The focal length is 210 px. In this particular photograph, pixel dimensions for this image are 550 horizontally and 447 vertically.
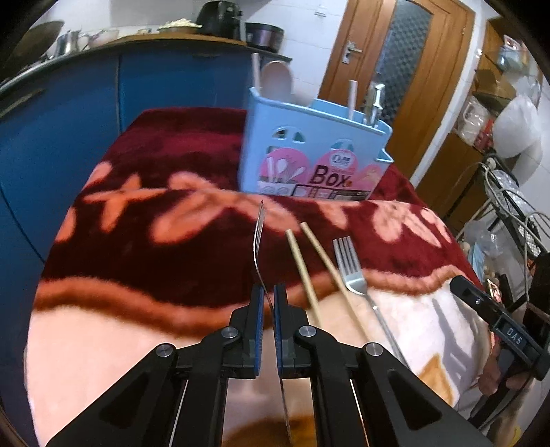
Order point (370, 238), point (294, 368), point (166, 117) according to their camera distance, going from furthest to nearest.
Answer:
1. point (166, 117)
2. point (370, 238)
3. point (294, 368)

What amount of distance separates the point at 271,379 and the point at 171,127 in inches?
15.21

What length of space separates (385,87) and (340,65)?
13.14 inches

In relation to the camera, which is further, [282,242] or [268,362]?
[282,242]

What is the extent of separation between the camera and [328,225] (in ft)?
0.711

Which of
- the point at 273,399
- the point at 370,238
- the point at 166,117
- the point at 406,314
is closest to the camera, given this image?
the point at 273,399

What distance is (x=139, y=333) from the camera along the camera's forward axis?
109mm

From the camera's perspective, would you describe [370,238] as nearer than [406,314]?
No

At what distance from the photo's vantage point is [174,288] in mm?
137

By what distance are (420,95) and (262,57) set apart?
3.436ft

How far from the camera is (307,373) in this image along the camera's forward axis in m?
0.066

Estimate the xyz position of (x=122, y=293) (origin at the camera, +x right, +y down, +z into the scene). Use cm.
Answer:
(-10.6, 4.2, 12.2)

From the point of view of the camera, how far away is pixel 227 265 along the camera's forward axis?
160 mm

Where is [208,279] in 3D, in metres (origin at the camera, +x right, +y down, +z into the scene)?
(-0.045, 0.032, 0.149)

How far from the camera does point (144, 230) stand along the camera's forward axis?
0.162m

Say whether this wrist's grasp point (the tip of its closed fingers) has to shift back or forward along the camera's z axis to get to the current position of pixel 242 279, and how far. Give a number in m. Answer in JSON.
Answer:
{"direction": "forward", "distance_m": 0.025}

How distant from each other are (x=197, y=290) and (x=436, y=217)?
401 mm

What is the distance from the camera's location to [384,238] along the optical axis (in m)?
0.227

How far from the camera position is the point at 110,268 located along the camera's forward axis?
5.16 inches

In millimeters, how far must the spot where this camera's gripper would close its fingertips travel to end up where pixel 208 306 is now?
44

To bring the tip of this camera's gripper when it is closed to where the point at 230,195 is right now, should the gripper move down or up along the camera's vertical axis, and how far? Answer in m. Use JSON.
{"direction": "up", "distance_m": 0.076}

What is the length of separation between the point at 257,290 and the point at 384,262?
15.4 cm

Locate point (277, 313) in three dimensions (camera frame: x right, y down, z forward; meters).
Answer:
(0.003, 0.036, 0.094)

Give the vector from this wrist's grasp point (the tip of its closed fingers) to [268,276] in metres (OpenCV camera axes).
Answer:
(-0.001, -0.003, 0.032)

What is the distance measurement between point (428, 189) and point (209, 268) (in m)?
1.443

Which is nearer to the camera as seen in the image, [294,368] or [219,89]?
[294,368]

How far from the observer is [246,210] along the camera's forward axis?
20.4 cm
